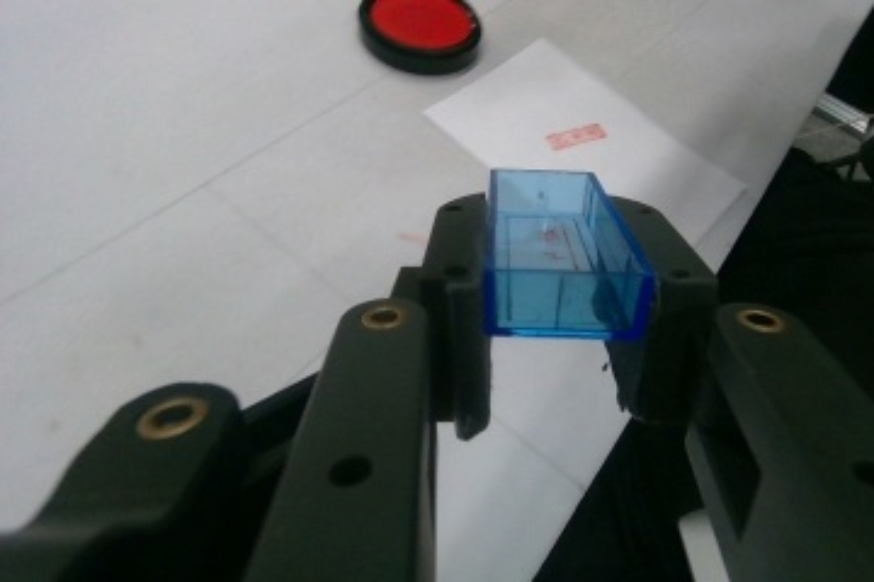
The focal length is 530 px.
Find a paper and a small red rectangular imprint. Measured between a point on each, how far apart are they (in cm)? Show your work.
Paper: at (537, 117), depth ~ 29.0 cm
Small red rectangular imprint: at (562, 139), depth ~ 28.5 cm
Difference in the image plane ~ 1.9 cm
Depth difference = 29.0 - 28.5 = 0.5 cm
Distance = sqrt(difference in the image plane**2 + depth difference**2) = sqrt(1.9**2 + 0.5**2) = 2.0 cm
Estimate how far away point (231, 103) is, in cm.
24.9
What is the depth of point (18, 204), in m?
0.201
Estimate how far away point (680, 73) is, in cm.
34.1
